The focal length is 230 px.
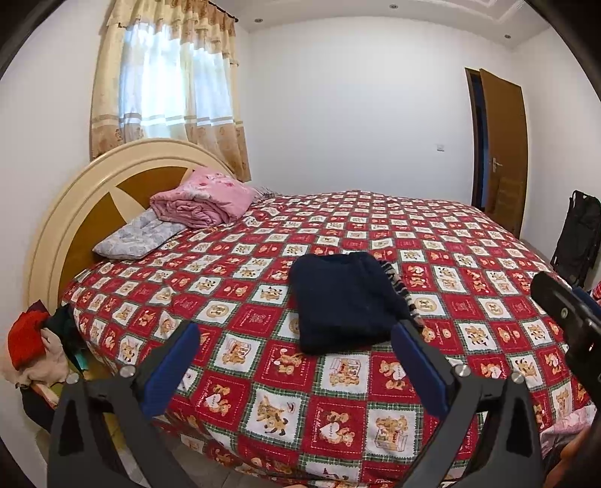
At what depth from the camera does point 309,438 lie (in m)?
0.241

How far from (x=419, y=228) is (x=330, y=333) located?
75.0cm

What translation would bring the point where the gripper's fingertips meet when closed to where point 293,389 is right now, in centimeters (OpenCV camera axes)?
(0.0, 16.8, 17.9)

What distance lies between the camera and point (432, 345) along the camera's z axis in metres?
0.338

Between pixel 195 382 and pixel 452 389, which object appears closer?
pixel 452 389

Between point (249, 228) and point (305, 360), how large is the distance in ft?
2.495

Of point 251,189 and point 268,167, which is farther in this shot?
point 268,167

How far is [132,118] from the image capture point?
2.884 ft

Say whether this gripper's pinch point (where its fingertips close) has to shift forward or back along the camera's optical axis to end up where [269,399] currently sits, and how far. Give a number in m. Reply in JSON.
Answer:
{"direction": "forward", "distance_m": 0.166}

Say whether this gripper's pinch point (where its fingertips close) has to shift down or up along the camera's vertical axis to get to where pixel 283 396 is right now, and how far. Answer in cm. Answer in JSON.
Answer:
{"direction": "down", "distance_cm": 17.6}

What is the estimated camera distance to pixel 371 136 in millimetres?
2015

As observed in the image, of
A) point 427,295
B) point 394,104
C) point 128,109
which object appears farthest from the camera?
point 394,104

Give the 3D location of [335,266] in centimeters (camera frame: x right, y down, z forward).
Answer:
(9.6, 2.3, 52.0)

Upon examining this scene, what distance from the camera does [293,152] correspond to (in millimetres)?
2193

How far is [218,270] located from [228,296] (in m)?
0.162

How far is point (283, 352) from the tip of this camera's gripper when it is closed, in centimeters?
28.0

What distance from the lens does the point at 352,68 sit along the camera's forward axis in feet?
5.700

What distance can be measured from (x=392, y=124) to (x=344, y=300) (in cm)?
226.4

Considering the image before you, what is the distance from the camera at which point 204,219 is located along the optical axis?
1.098m

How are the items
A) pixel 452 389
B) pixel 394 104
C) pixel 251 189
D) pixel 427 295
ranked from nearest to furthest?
pixel 452 389, pixel 427 295, pixel 251 189, pixel 394 104

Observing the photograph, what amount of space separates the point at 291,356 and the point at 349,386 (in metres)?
0.113

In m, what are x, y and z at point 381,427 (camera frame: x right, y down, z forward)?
(0.123, 0.239, 0.238)

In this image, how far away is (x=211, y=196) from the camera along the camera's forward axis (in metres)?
1.085

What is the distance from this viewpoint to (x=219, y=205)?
1.106 m

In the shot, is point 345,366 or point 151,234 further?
point 151,234

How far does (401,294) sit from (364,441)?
0.274m

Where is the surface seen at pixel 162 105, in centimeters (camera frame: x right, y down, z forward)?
(-85.8, -98.7, 107.9)
